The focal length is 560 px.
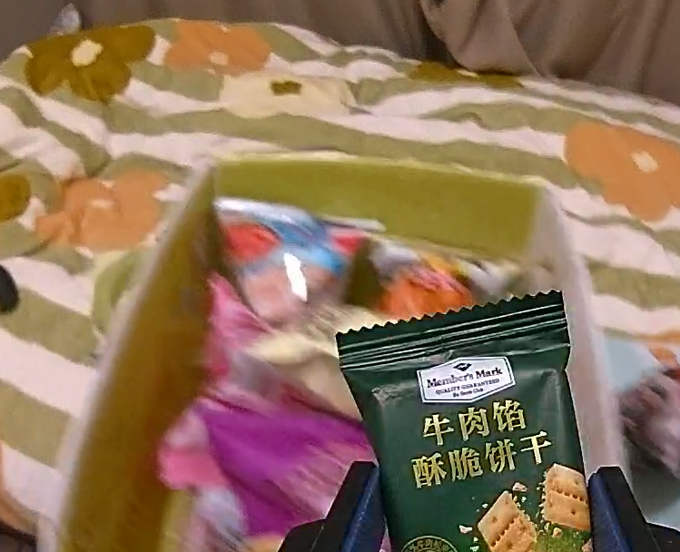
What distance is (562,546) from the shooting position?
9.5 cm

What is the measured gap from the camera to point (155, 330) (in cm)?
32.6

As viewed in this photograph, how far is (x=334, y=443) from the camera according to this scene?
25.8cm

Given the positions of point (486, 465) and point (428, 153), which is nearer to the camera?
point (486, 465)

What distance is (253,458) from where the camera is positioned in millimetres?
259

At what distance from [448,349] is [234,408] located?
19.5cm

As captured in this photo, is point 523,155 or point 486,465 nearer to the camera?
point 486,465

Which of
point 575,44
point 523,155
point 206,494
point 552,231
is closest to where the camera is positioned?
point 206,494

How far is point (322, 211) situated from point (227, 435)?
0.19 m

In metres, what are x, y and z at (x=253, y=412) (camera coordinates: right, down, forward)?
(-0.047, 0.070, 0.289)

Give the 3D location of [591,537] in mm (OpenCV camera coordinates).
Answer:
(48, 52, 94)

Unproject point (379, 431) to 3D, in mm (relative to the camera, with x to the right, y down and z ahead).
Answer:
(8, 33, 117)

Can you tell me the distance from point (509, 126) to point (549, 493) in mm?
963

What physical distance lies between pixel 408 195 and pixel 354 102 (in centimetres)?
76.9

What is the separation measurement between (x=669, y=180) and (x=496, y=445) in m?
0.95

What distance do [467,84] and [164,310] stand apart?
0.93 meters

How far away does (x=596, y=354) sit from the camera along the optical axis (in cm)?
26.3

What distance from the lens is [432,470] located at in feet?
0.36

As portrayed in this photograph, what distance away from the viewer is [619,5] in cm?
111.9

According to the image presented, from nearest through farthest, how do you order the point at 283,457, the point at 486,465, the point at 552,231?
the point at 486,465 → the point at 283,457 → the point at 552,231

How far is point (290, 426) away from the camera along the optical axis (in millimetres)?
273

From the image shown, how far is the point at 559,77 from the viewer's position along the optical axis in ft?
4.13

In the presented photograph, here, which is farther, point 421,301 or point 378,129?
point 378,129
